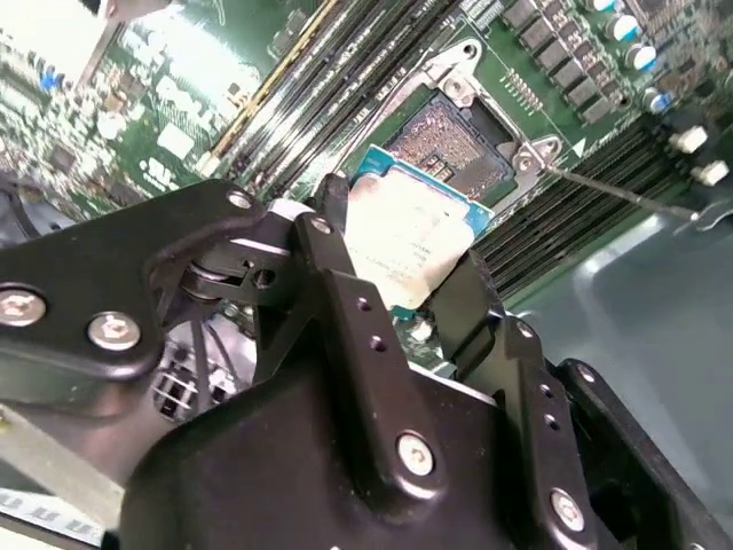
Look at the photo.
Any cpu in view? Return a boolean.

true

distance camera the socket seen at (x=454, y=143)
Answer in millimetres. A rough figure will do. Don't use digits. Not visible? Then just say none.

one hundred ninety-nine millimetres

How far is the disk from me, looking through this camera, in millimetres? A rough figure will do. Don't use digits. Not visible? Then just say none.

none

